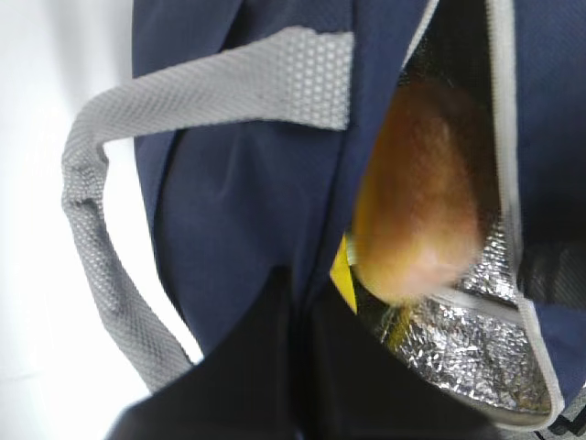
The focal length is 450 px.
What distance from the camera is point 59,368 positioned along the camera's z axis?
1.075 feet

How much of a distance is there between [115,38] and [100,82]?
3.0 centimetres

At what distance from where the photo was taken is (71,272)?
32.0cm

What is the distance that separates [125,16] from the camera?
29.9cm

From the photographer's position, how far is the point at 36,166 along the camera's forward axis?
30.5 cm

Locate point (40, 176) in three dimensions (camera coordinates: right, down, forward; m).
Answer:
(-0.170, -0.019, 0.307)

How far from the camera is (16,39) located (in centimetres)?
29.1

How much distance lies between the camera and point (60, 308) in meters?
0.322

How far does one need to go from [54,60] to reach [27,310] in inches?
6.75

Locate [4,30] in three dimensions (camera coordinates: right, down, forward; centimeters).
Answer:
(-18.4, -11.1, 28.9)

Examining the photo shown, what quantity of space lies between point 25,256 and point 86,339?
7.3cm

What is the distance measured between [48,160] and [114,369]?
15.7cm

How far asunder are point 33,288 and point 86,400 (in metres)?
0.092

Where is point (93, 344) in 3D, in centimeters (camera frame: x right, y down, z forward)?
(-14.5, 10.1, 33.0)

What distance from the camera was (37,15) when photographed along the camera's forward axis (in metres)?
0.291

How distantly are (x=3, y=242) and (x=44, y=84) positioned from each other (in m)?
0.110

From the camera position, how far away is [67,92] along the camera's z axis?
0.301m

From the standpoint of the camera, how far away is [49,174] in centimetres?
30.8
